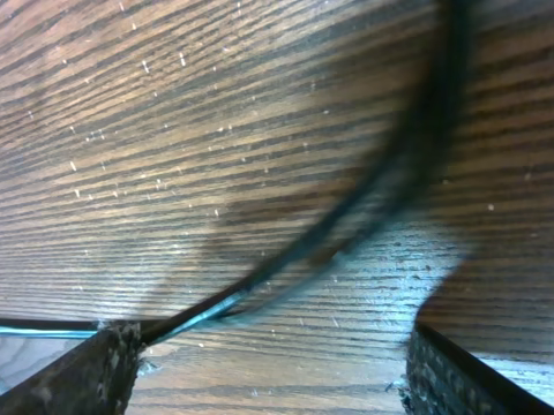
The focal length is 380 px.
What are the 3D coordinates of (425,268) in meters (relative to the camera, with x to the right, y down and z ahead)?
(0.036, 0.015, 0.090)

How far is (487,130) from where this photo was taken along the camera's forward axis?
0.237 feet

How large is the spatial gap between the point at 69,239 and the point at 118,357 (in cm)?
9.0

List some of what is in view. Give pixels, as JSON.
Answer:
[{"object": "cable", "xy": [308, 241]}]

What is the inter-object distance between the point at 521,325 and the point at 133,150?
11.5cm

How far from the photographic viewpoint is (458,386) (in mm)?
71

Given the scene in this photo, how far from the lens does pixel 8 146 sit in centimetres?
14.5

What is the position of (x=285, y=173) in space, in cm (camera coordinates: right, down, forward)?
(0.2, -0.9, 9.6)

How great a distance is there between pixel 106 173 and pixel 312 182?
0.07 m

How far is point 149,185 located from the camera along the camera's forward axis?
0.12m

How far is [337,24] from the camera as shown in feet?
0.25

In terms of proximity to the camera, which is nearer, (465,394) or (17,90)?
(465,394)

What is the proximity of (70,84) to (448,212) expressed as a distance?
114mm

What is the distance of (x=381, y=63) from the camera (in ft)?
0.25

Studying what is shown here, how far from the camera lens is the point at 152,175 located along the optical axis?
117mm

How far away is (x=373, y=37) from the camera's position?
74 mm

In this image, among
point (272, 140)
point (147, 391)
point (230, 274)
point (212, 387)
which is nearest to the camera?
point (272, 140)
